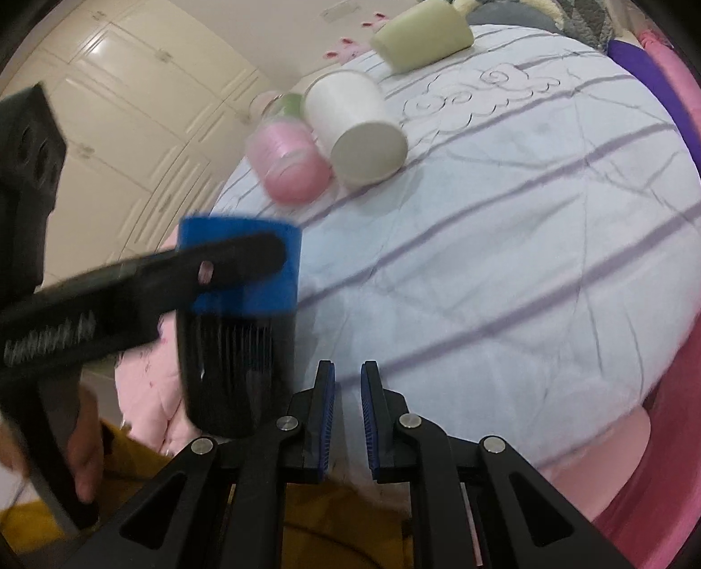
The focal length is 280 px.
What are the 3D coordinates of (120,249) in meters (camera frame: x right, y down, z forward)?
(-1.465, -0.252, 1.292)

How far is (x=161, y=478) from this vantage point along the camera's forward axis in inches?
1.79

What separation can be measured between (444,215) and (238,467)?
137 mm

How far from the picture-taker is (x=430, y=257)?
4.94 inches

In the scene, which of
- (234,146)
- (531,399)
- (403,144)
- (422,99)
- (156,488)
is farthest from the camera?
(234,146)

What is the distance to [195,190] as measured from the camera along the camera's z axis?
1.544 meters

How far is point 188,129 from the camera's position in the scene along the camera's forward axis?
1351 millimetres

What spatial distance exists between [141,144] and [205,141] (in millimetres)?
447

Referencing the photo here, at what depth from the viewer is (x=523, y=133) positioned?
0.401 ft

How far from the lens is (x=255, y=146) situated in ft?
0.618

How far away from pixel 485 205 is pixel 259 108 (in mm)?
257

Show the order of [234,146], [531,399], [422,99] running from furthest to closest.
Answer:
[234,146]
[422,99]
[531,399]

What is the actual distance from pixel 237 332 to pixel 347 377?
0.182ft

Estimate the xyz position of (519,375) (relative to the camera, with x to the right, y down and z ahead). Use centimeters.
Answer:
(6.2, 3.2, 8.2)

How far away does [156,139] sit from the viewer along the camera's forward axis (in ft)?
4.041

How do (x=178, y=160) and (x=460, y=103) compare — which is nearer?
(x=460, y=103)

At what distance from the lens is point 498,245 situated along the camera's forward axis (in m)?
0.108

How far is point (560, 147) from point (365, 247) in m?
0.131

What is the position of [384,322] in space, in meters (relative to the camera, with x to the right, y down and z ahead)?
(0.016, 0.018, 0.126)

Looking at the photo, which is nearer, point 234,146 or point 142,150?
point 142,150

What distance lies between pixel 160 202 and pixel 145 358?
1.171 meters

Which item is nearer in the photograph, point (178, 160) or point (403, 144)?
point (403, 144)

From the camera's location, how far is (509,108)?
13.6cm
